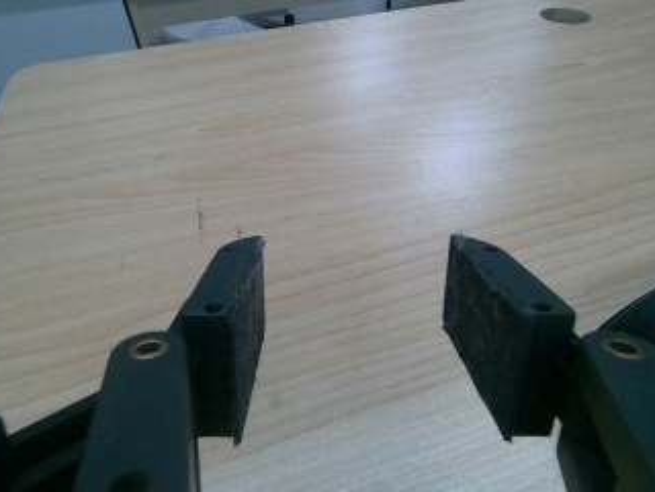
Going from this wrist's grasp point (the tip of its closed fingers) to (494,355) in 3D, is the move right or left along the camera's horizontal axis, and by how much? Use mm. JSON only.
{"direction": "right", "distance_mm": 26}

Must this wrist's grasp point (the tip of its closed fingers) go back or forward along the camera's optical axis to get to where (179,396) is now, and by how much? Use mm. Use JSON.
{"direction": "back", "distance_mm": 56}

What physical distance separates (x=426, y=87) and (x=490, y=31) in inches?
5.53

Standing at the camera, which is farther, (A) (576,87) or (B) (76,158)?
(A) (576,87)

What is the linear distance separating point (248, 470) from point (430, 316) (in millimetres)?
102

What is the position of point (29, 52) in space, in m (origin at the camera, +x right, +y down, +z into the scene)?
(-0.814, -0.529, 1.171)

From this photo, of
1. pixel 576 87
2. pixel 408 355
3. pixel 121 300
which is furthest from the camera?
pixel 576 87

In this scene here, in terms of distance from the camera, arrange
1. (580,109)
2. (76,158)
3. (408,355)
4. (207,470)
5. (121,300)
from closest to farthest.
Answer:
(207,470) → (408,355) → (121,300) → (76,158) → (580,109)

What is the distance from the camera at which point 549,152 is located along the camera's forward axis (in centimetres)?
29.7

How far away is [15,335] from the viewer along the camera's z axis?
202 mm

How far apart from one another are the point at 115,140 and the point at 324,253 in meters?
0.192

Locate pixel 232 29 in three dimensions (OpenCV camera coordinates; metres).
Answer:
(-0.387, -0.877, 1.781)

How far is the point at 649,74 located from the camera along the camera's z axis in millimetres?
371

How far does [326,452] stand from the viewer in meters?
0.164

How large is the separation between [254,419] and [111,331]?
0.273 ft

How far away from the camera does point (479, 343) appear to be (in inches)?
3.50

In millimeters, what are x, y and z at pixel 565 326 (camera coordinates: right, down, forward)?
(38, 13, 72)

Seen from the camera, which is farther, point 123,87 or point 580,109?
point 123,87

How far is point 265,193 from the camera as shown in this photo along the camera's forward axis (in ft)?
0.893

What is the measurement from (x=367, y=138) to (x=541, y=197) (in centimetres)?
11.9

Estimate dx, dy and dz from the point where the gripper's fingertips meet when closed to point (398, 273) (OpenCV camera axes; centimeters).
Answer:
(3.0, 0.6, 11.2)

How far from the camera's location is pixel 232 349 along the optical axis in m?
0.074

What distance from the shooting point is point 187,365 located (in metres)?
0.064

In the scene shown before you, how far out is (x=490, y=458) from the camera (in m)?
0.162

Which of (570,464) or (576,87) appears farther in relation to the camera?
(576,87)

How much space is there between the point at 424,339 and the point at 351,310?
0.117 ft

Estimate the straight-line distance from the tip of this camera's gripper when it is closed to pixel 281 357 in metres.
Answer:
0.092
